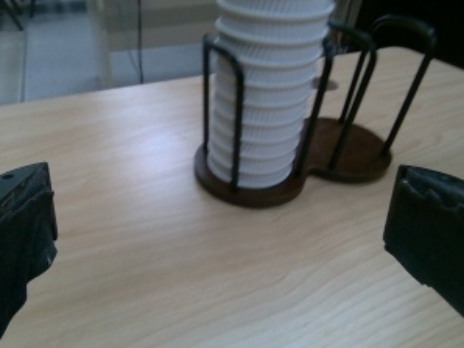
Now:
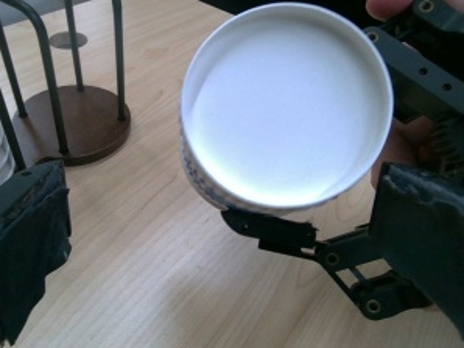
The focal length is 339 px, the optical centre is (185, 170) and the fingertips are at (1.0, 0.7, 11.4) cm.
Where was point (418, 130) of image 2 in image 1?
out of view
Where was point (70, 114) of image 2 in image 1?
[333, 140]
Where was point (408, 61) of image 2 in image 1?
out of view
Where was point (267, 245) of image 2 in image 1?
out of view
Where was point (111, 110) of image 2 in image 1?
[372, 145]
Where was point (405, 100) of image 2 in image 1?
out of view
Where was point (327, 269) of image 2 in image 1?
out of view
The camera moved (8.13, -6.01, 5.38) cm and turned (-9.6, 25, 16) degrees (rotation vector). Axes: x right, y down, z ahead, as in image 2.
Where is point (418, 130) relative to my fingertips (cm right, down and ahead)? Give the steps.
Same point in image 1: out of view, so can't triangulate
Depth ~ 17.1 cm
Right of the camera = (x - centre x) * depth / focal length = (418 - 185) * 17.1 / 339 = 11.8 cm
Down from the camera = (y - centre y) * depth / focal length = (130 - 170) * 17.1 / 339 = -2.0 cm
From the fingertips = (right, down, depth) - fingertips = (11.8, -2.0, 17.1) - (1.0, 0.7, 11.4) = (10.8, -2.7, 5.7) cm
Would the fingertips close on that exact spot? no
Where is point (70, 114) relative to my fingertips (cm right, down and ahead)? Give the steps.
Same point in image 1: (333, 140)
Lens distortion: small
With the camera's turn undone = (333, 140) rotated by (9.6, -25, -16) degrees = (159, 68)
Disparity in x = 159 - 70 = 89 px
Pixels from centre = 159 - 185 = -26 px
Depth = (focal length * move right - pixels from centre * move ahead) / disparity = (339 * 8.13 - (-26) * 5.38) / 89 = (2756.07 - (-139.88)) / 89 = 2895.95 / 89 = 32.5 cm
Right of the camera = (x - centre x) * depth / focal length = (70 - 185) * 32.5 / 339 = -11.0 cm
Down from the camera = (y - centre y) * depth / focal length = (114 - 170) * 32.5 / 339 = -5.4 cm
From the fingertips = (right, down, depth) - fingertips = (-11.0, -5.4, 32.5) - (1.0, 0.7, 11.4) = (-12.0, -6.1, 21.1) cm
Would the fingertips close on that exact spot? no
